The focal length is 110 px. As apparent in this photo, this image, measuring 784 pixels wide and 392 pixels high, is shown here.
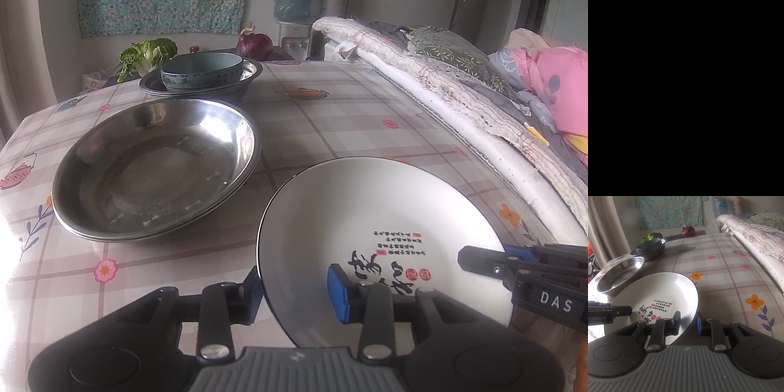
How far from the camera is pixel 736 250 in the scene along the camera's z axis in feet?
1.067

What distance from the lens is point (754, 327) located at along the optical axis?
13.8cm

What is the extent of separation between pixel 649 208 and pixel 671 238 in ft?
4.977

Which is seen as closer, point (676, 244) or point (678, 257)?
point (678, 257)

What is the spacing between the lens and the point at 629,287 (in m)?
0.212

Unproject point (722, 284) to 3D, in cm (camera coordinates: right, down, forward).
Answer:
(7.6, -2.0, 22.3)

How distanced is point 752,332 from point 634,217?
240.2cm

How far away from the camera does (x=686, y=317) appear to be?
0.148 metres

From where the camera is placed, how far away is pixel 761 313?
15.1 cm

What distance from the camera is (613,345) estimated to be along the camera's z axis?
2.02 inches

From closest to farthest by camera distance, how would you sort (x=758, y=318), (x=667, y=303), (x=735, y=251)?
(x=758, y=318), (x=667, y=303), (x=735, y=251)

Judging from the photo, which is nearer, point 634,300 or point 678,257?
point 634,300

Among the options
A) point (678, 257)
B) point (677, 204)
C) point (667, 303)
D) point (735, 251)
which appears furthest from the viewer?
point (677, 204)

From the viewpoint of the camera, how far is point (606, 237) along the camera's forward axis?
1247mm

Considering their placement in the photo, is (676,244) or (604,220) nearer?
(676,244)

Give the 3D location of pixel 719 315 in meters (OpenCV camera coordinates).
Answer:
(0.052, 0.034, 0.172)

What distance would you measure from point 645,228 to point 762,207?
234.8cm

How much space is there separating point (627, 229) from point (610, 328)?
6.525 feet

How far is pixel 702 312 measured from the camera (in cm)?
18.5

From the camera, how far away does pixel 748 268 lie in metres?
0.244

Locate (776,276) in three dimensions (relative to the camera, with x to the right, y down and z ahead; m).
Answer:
(0.201, -0.037, 0.188)

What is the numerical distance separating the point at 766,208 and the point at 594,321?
8.465ft

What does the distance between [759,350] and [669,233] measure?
7.513ft
